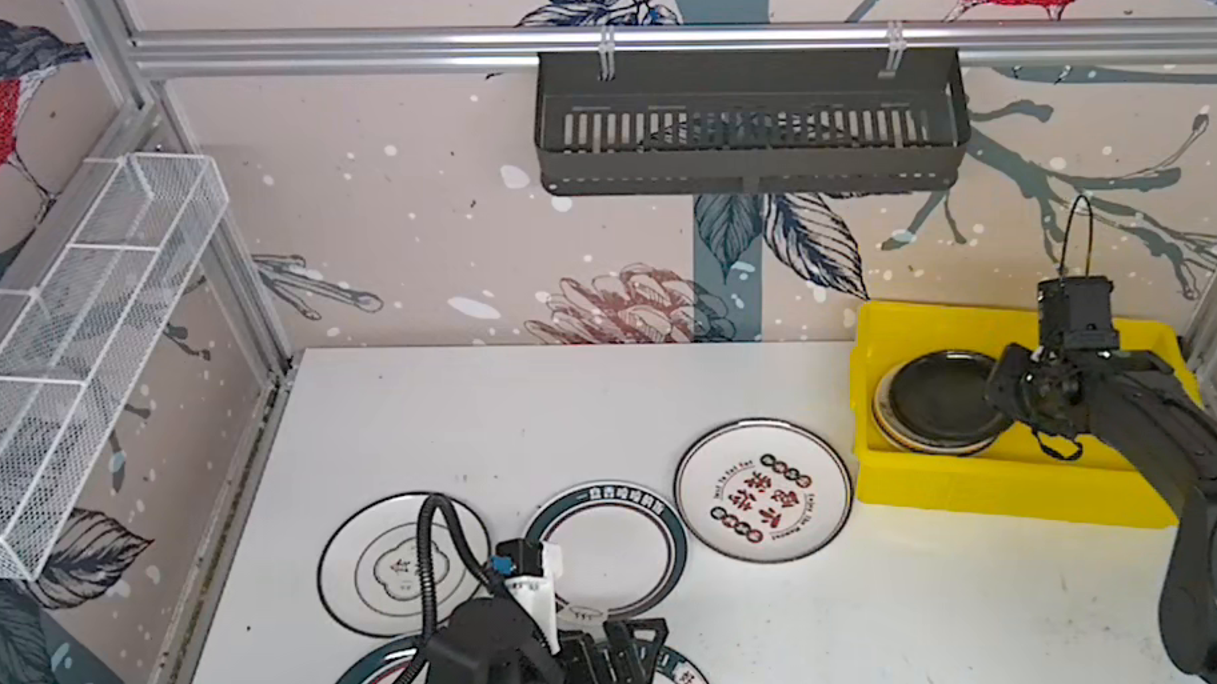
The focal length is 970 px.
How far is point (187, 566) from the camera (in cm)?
110.0
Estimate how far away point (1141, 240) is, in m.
1.181
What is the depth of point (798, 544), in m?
1.043
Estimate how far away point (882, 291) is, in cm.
125.2
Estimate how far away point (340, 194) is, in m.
1.111
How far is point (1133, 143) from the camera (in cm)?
107.7
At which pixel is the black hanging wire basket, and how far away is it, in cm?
(758, 120), 109.3 cm
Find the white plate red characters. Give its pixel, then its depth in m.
(757, 490), 1.104 m
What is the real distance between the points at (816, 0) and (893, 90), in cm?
11.8
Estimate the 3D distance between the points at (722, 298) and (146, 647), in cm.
76.8
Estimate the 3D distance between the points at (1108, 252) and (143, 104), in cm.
109.2
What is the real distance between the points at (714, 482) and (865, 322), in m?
0.275
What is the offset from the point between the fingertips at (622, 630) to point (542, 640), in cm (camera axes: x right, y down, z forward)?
-5.9, -0.6, -7.2
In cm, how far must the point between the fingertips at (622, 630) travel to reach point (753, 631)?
19.0
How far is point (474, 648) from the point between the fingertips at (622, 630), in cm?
22.7
